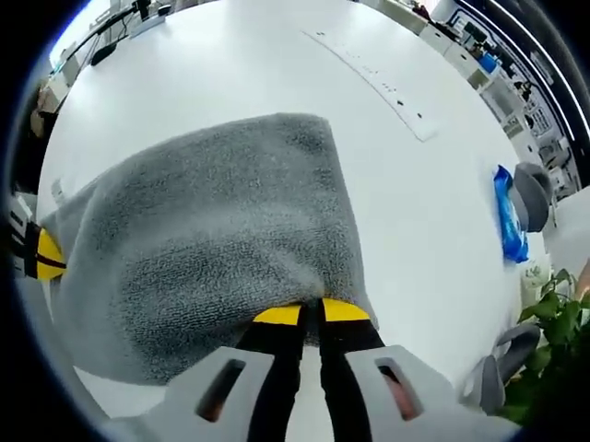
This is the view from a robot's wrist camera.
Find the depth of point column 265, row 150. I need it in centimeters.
13.2
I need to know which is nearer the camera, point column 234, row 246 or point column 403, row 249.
point column 234, row 246
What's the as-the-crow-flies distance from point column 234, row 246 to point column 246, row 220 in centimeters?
1.7
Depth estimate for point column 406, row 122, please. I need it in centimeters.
19.8
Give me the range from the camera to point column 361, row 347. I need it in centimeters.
6.1
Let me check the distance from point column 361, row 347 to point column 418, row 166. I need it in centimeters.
18.8
